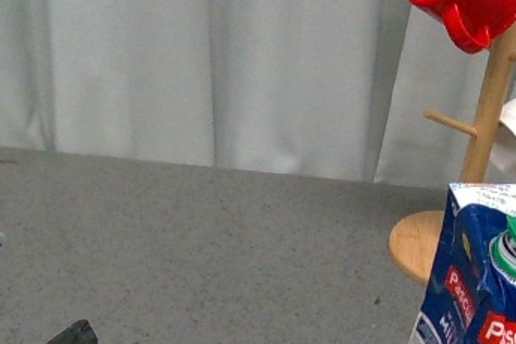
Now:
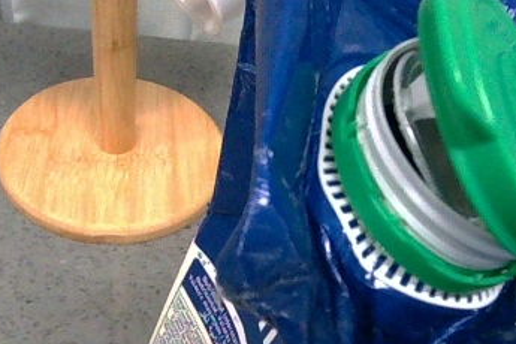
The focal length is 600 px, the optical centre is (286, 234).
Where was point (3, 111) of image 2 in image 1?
[385, 227]
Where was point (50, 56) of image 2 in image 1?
[399, 200]
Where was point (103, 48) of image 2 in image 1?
hidden
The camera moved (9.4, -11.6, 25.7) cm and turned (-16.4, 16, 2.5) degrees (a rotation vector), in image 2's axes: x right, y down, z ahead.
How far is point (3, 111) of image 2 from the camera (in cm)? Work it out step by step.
In image 1: (385, 227)
Lens distortion: small
With the camera's turn undone = (385, 227) rotated by (16.4, -16, -2.5) degrees = (211, 49)
Parallax in x = 211 - 3 = 208 px
Pixels from centre = 211 - 286 = -75 px
Depth = (focal length * move right - pixels from centre * move ahead) / parallax = (600 * 9.4 - (-75) * 25.7) / 208 = (5640 - (-1927.5)) / 208 = 7567.5 / 208 = 36.4 cm
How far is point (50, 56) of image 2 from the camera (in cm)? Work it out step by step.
In image 1: (399, 200)
Lens distortion: small
With the camera's turn undone = (399, 200) rotated by (16.4, -16, -2.5) degrees = (225, 19)
Parallax in x = 225 - 50 = 175 px
Pixels from centre = 225 - 286 = -61 px
Depth = (focal length * move right - pixels from centre * move ahead) / parallax = (600 * 9.4 - (-61) * 25.7) / 175 = (5640 - (-1567.7)) / 175 = 7207.7 / 175 = 41.2 cm
